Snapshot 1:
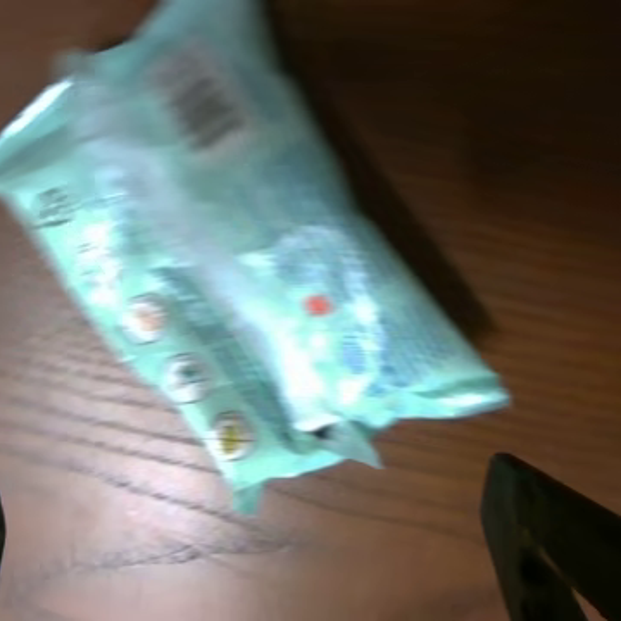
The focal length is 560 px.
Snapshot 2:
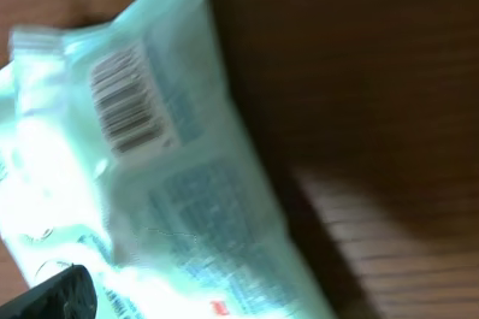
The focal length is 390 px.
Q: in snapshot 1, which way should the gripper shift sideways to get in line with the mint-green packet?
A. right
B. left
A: B
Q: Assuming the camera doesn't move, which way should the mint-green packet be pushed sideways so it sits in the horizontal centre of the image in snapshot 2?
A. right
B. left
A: A
